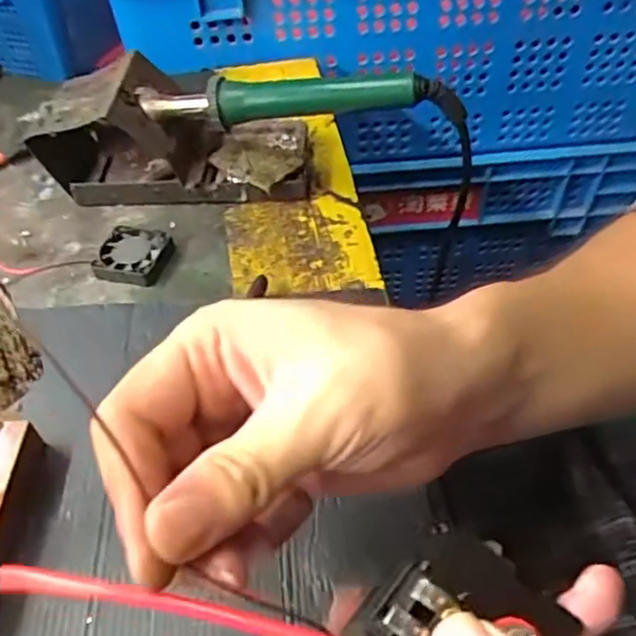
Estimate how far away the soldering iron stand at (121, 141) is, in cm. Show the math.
Endpoints: (110, 64), (303, 198)
Physical size ≈ 16.0 cm
Size in the image = sqrt((303 - 110)^2 + (198 - 64)^2) = 235 px
Focal length ≈ 650 px
Depth = focal length * physical size / size in the image = 650 * 16.0 / 235 = 44.3 cm
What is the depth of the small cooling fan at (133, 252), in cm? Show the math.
Endpoints: (91, 261), (168, 261)
Physical size ≈ 4.8 cm
Size in the image = 168 - 91 = 77 px
Depth = focal length * physical size / size in the image = 650 * 4.8 / 77 = 40.5 cm
